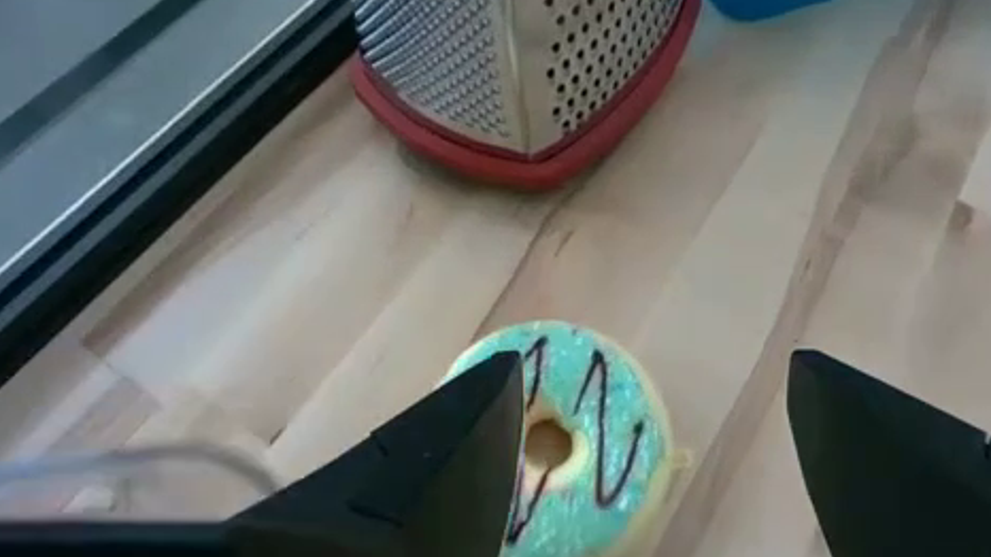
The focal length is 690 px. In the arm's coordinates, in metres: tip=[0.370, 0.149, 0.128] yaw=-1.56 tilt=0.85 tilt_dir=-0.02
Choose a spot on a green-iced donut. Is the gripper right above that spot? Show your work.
Green-iced donut: pixel (566, 445)
Going straight down, the gripper lands at: (624, 495)
Gap right in the picture ≈ -0.018 m
Gap up in the picture ≈ 0.016 m
Picture right, in the arm's axes = (cos(yaw), sin(yaw)) = (cos(-1.56), sin(-1.56)) = (0.011, -1.000)
Picture up, in the arm's axes = (-sin(yaw), cos(yaw)) = (1.000, 0.011)
Move = gap right × picture right + gap up × picture up = -0.018 × (0.011, -1.000) + 0.016 × (1.000, 0.011) = (0.016, 0.018) m
Goal = tip + move = (0.370, 0.149) + (0.016, 0.018) = (0.386, 0.167) m
Distance to move = √(0.016² + 0.018²) = 0.024 m
Lined up (within 0.02 m)? 0.024 ≥ 0.02, so no
